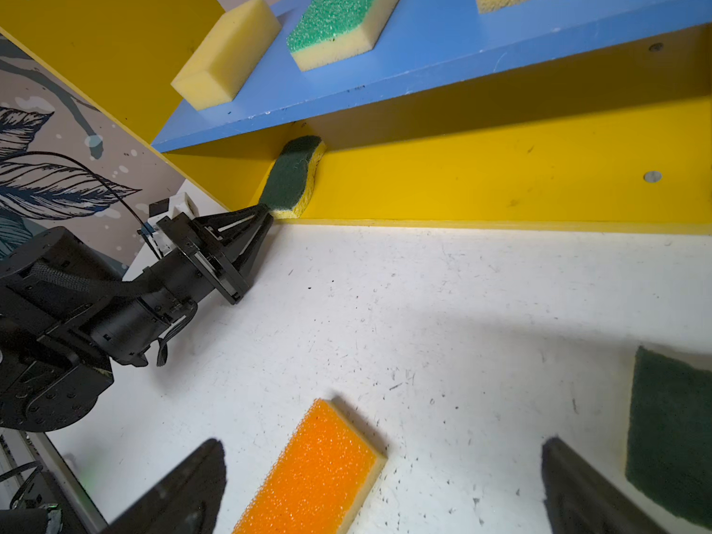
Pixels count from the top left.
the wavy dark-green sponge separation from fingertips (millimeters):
364
